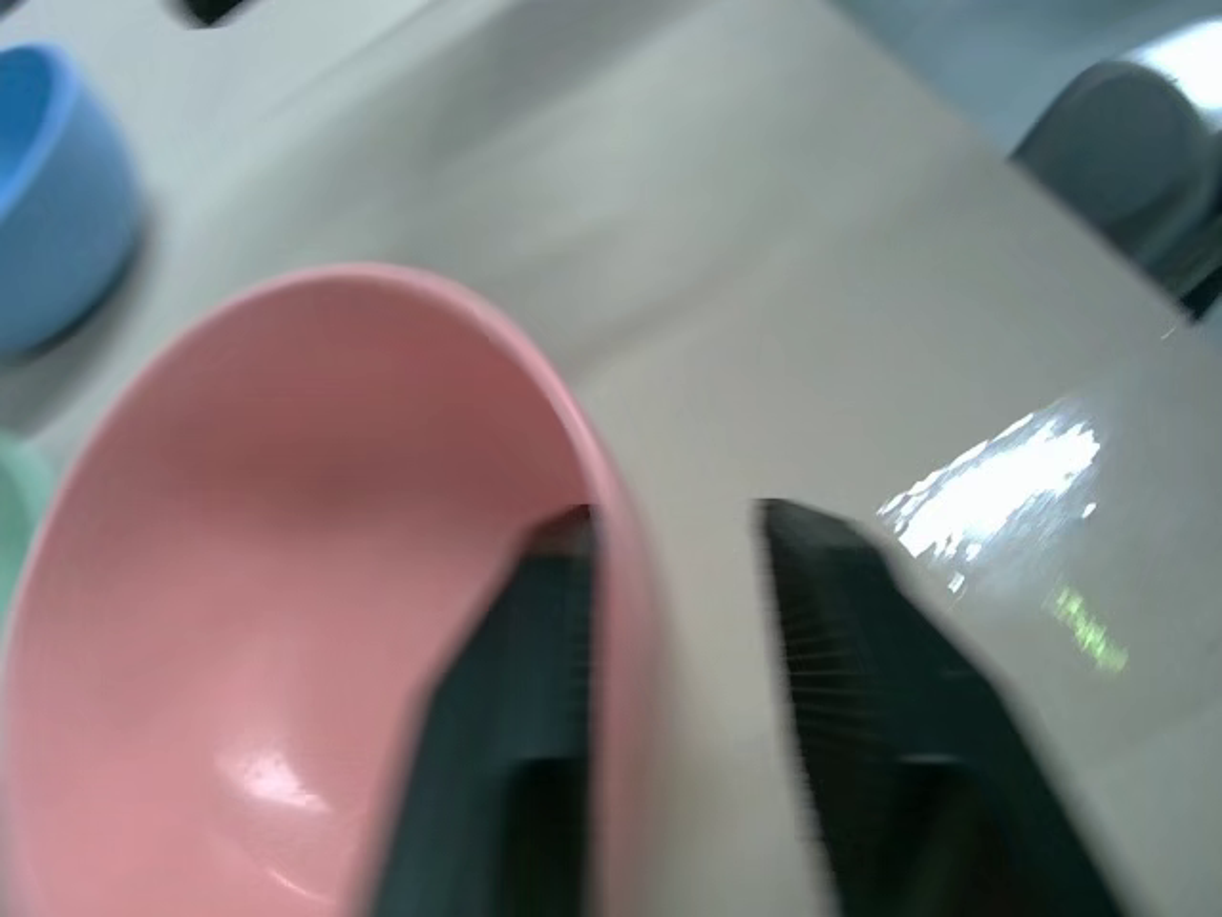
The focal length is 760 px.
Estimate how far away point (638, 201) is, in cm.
22.2
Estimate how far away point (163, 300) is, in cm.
29.8
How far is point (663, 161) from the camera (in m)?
0.225
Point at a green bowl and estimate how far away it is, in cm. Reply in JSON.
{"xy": [23, 476], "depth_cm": 24.9}
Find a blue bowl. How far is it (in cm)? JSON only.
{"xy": [69, 199], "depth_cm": 27.4}
